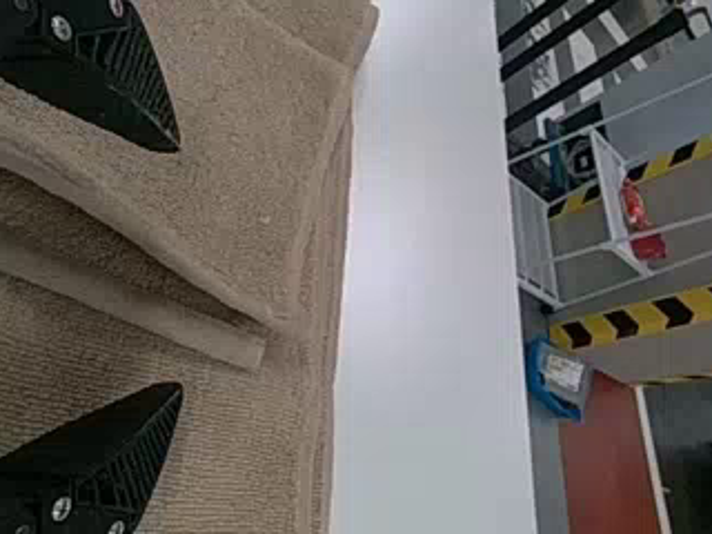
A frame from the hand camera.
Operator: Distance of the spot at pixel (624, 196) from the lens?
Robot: 178.7 centimetres
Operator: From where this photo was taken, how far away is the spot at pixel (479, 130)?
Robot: 46.6 centimetres
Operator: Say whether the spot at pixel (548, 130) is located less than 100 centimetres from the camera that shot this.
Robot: no
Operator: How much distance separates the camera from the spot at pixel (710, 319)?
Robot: 168.3 centimetres
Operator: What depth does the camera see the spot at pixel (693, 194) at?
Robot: 185.9 centimetres
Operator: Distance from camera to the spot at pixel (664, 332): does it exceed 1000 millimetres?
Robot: yes
